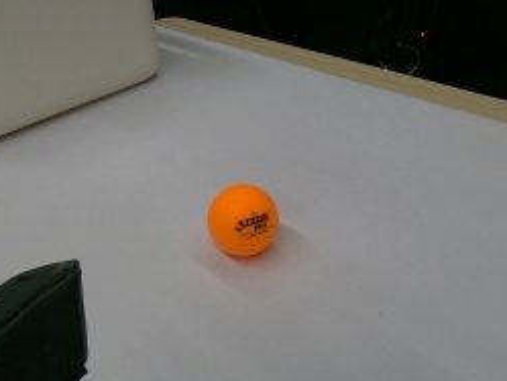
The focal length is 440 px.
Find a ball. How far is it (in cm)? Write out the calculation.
Location: (243, 219)
Edges: (243, 184), (243, 257)
Apparent span = 257 - 184 = 73 px
Physical span ~ 3.9 cm
Depth = focal length * physical span / apparent span = 440 * 3.9 / 73 = 23.5 cm
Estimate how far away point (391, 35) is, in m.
1.583
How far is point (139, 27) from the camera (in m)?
0.416
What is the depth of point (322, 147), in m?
0.342
